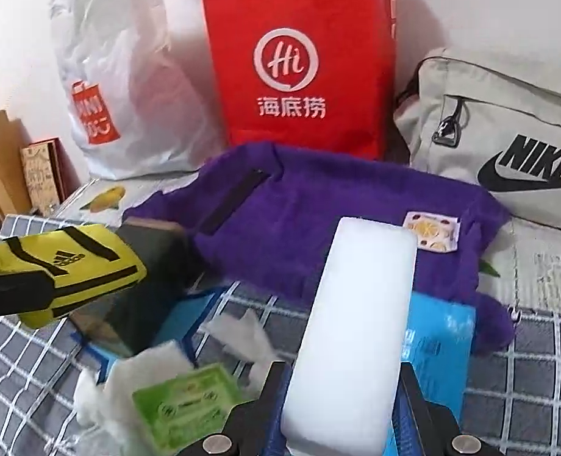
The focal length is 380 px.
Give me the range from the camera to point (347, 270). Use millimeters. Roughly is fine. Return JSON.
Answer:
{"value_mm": 119}
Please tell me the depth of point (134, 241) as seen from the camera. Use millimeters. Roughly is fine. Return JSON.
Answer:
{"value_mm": 340}
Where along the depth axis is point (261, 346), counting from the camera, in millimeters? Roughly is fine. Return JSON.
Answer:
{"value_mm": 285}
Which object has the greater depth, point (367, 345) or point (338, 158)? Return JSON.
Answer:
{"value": "point (338, 158)"}
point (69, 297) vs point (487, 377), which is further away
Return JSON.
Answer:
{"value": "point (487, 377)"}
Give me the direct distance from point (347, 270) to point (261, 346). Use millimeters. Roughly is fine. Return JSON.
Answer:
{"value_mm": 187}
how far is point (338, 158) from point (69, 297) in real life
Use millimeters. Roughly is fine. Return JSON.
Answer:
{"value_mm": 371}
